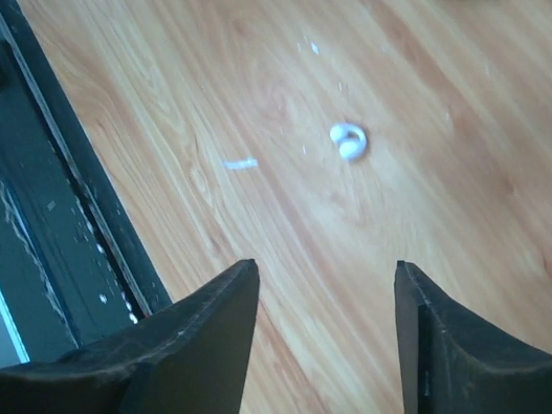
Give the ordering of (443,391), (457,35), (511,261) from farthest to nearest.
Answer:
(457,35) → (511,261) → (443,391)

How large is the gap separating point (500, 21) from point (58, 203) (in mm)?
401

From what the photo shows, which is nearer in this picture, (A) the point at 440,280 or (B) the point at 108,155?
(A) the point at 440,280

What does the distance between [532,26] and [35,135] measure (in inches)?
17.36

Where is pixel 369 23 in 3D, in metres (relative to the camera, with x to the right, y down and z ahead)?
(0.070, -0.136, 0.330)

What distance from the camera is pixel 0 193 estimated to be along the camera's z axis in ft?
1.547

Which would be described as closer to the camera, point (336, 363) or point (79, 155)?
point (336, 363)

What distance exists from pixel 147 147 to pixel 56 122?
0.114 m

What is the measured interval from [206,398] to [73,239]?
374mm

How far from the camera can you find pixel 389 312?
301mm

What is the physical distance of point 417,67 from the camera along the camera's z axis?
0.310 metres

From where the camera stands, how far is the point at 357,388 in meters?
0.305

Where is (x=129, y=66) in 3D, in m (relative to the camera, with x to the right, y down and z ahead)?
(-0.128, -0.125, 0.424)

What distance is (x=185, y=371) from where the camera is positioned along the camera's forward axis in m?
0.084

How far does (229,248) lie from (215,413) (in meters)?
0.261

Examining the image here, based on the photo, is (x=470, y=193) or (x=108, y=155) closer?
(x=470, y=193)

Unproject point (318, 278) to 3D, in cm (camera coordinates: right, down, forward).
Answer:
(3.2, 5.2, 32.6)

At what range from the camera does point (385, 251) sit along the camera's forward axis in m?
0.307

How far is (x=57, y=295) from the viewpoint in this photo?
0.429 m

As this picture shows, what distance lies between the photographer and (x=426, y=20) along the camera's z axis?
12.24 inches

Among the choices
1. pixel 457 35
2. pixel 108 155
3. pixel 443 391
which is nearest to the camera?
pixel 443 391

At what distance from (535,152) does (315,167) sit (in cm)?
15.2

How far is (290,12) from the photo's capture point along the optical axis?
359 millimetres
